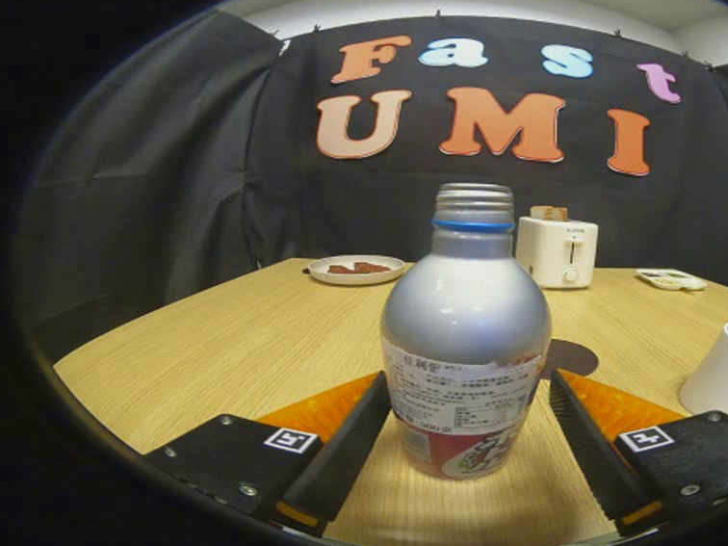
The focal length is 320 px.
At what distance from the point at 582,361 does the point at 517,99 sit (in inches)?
27.37

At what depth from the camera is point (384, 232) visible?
0.793 metres

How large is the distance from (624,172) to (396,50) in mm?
705

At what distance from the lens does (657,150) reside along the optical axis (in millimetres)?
465

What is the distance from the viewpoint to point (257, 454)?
0.074 meters

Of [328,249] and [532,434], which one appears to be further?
[328,249]

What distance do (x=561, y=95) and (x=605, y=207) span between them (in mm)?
344

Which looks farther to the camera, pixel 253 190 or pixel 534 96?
pixel 253 190

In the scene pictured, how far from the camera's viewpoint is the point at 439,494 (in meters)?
0.119

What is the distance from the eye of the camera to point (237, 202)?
2.798ft

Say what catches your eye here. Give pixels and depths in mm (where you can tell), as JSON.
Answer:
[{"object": "plate", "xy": [356, 270]}, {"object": "bottle", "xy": [465, 345], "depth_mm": 91}, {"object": "white toaster", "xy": [558, 249], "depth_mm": 452}, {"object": "dark round coaster", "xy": [571, 356], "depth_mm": 236}, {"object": "table", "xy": [242, 345], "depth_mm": 309}, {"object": "small tray", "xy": [672, 277]}]

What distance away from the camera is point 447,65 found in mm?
615

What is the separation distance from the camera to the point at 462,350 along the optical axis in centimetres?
9.1

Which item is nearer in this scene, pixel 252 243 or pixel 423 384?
pixel 423 384

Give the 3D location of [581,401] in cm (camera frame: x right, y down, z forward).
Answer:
(7.9, 5.9, 9.0)

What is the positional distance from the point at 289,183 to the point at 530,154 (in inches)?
24.98

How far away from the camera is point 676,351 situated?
194 millimetres

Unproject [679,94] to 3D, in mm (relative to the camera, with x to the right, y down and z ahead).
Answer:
(772, -578, 371)
